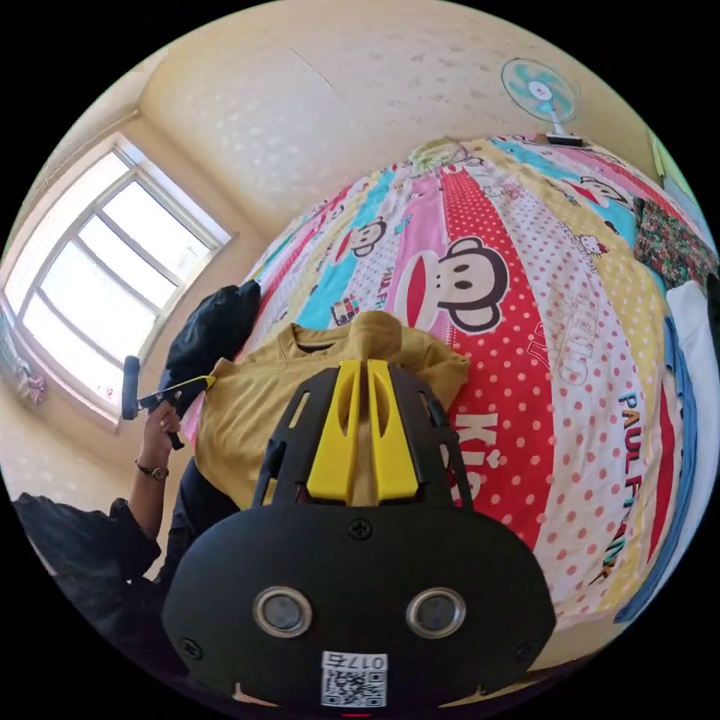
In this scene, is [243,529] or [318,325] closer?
[243,529]

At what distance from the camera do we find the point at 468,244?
0.974 feet

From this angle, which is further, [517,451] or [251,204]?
[251,204]

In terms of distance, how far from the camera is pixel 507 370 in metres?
0.180

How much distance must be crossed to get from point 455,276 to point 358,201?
0.816 metres

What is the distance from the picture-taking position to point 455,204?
14.83 inches

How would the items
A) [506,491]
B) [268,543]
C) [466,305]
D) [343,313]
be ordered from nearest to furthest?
1. [268,543]
2. [506,491]
3. [466,305]
4. [343,313]

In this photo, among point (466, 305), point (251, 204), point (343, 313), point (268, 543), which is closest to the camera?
point (268, 543)

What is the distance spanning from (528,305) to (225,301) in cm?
76.9

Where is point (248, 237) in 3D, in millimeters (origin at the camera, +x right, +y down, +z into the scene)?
(-1003, -1168, 1527)

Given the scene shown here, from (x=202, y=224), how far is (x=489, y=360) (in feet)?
7.566

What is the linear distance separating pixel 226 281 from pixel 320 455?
189.7cm

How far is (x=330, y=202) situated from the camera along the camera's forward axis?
1.065 m

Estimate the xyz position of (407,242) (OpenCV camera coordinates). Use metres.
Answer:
(0.103, -0.271, 0.404)

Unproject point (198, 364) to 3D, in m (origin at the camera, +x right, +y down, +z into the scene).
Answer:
(-0.497, -0.010, 0.536)

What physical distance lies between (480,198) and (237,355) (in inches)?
30.70

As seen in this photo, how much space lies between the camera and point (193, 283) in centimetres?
124.1

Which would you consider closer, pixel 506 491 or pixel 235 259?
pixel 506 491

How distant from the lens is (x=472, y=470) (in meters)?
0.150

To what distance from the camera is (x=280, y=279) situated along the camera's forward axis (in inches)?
28.62

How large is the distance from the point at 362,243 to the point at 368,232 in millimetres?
61

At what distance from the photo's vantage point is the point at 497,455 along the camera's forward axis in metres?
0.144

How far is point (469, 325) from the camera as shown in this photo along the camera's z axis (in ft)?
0.757
